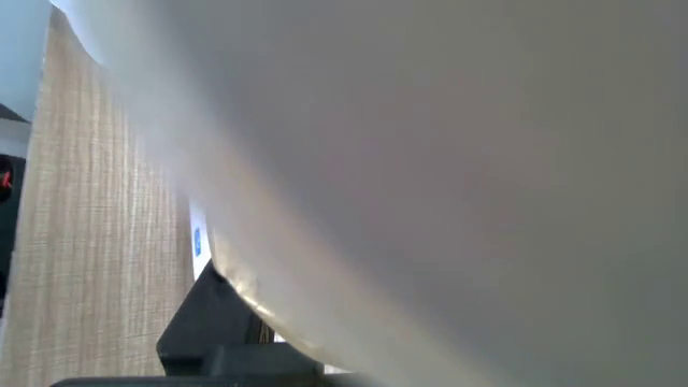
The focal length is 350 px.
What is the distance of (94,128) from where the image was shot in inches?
9.25

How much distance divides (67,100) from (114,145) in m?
0.043

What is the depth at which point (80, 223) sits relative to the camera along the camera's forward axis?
212 millimetres

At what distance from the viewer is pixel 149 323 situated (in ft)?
0.684

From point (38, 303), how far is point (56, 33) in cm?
18.7

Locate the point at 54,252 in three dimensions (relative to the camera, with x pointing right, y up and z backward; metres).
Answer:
(-0.167, -0.035, -0.201)

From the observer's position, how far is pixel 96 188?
0.730ft

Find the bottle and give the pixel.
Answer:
[431,161]

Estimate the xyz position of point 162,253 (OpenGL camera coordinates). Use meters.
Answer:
(-0.116, -0.040, -0.226)

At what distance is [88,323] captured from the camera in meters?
0.196

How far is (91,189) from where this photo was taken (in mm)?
221

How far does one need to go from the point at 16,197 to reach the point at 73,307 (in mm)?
74

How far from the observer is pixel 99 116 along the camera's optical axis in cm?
23.9

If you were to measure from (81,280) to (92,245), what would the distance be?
21mm

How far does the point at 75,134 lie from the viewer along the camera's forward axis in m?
0.229

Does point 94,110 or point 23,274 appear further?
point 94,110
